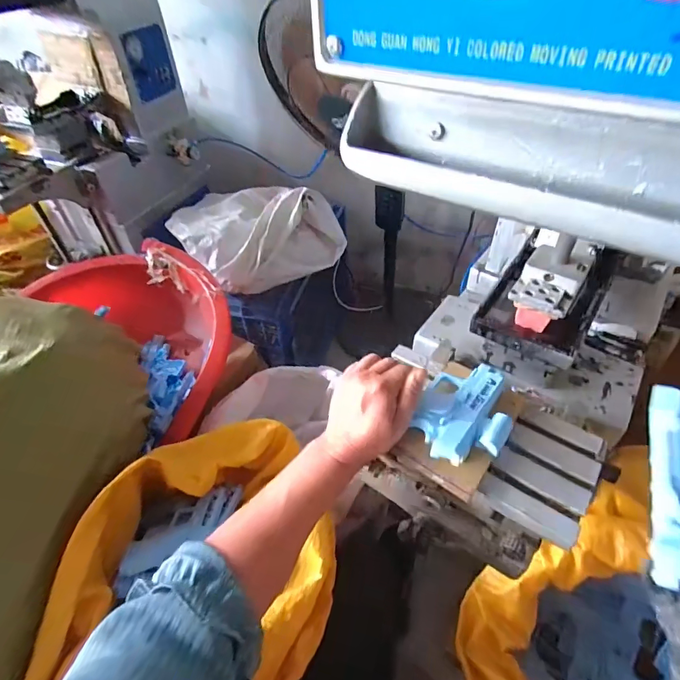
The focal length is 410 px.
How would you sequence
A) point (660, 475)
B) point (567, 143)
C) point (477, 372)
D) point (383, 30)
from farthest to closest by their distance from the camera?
point (477, 372) → point (660, 475) → point (567, 143) → point (383, 30)

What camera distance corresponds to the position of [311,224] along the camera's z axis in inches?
47.42

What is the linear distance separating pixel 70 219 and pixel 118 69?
489 millimetres

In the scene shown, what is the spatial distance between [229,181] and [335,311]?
2.275 ft

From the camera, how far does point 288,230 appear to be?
1.12m

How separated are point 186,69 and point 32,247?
0.90m

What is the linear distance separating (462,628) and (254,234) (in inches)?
37.78

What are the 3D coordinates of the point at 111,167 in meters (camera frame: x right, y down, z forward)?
(-0.680, -0.514, 1.215)

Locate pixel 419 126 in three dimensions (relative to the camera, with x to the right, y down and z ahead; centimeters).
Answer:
(4.4, -11.9, 22.8)

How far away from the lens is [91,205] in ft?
3.93

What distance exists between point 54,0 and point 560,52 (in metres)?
1.38

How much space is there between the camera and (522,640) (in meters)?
0.55

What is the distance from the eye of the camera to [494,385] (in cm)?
41.3

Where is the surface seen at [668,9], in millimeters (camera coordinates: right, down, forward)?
(95, -96, 119)

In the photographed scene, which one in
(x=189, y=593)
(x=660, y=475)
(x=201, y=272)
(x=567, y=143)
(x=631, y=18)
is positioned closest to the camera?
(x=631, y=18)

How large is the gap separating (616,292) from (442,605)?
600mm

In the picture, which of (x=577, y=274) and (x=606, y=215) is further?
(x=577, y=274)

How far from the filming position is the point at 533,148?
7.95 inches

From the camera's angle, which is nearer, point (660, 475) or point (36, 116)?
point (660, 475)

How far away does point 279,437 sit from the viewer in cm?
64.4

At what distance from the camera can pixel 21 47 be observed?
1832 millimetres

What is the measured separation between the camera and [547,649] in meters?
0.65
